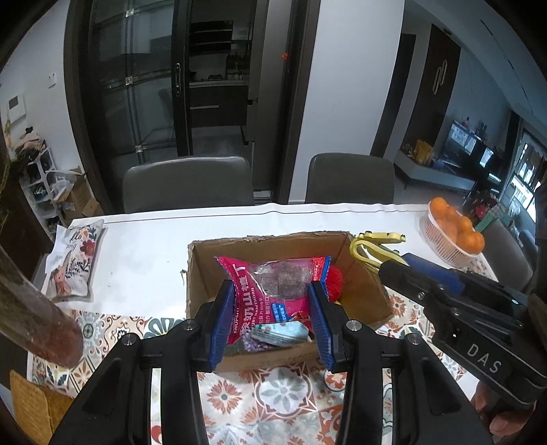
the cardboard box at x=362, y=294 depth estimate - 0.274 metres
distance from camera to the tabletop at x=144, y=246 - 0.421 metres
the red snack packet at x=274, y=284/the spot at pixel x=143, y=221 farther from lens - The spot at pixel x=143, y=221
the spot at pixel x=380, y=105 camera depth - 1.101 metres
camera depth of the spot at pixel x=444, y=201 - 0.498 metres
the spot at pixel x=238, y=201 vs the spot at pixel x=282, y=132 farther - The spot at pixel x=282, y=132
